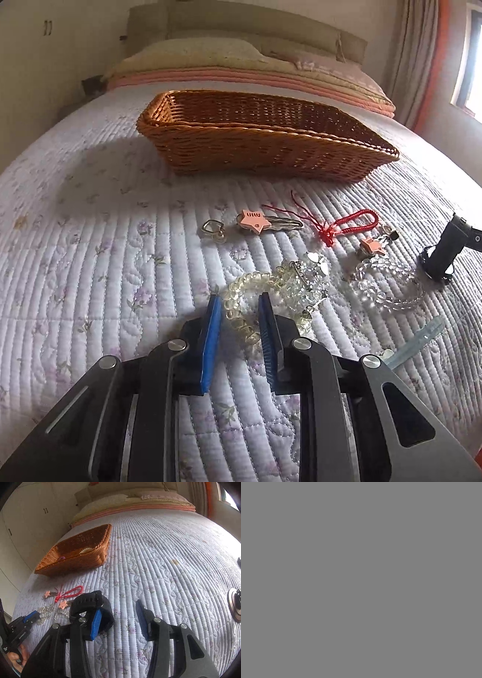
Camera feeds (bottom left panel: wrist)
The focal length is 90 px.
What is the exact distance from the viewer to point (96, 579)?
0.689 feet

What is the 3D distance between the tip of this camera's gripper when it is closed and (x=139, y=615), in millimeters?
36

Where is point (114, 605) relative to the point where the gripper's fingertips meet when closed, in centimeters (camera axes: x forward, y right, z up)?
(2.6, -1.0, -0.7)

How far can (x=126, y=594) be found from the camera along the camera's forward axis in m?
0.165

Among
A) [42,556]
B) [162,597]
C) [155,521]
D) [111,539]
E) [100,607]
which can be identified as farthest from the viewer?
[42,556]

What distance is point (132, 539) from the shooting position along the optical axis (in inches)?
11.69

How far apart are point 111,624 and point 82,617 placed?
6.3 cm

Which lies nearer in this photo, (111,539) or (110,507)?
(111,539)

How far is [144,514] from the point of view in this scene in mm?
577

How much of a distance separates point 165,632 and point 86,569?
23.1 cm

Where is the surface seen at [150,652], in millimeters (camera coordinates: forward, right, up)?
(93, 41, -99)

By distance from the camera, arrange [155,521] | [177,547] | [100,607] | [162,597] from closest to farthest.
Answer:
[100,607] → [162,597] → [177,547] → [155,521]

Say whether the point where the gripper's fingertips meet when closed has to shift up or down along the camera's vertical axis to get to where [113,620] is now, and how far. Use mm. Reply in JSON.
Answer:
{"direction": "down", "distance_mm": 24}

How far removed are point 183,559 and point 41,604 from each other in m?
0.413

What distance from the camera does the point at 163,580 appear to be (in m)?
0.164

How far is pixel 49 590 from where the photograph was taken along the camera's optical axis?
228 mm

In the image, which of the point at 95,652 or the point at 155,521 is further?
the point at 155,521

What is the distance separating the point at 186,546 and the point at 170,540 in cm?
6.1

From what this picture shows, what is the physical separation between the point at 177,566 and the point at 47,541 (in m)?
1.764

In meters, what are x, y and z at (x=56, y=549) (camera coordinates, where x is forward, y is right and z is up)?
(0.330, -0.289, 0.139)

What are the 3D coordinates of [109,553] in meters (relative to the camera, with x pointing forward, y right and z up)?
(0.268, -0.031, 0.079)

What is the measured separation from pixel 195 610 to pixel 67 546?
45.1 cm

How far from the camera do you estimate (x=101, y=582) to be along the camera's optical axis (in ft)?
0.650

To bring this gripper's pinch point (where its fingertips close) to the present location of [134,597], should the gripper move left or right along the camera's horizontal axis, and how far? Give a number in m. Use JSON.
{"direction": "right", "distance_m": 0.024}

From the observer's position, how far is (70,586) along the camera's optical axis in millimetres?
213

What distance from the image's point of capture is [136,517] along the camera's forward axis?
530 mm

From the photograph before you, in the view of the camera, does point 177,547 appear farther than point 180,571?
Yes
